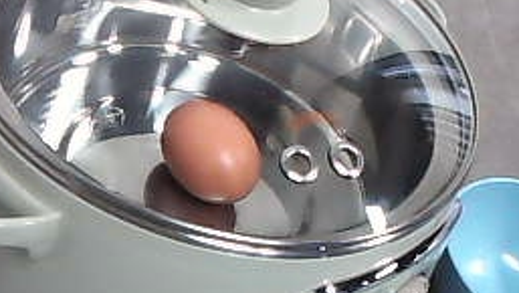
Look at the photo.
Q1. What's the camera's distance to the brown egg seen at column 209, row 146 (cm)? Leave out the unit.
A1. 43.8

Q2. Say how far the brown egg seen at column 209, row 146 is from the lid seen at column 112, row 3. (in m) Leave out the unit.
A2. 0.094

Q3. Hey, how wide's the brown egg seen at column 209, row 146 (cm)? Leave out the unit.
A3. 5.4

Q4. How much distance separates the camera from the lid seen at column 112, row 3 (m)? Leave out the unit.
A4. 0.463

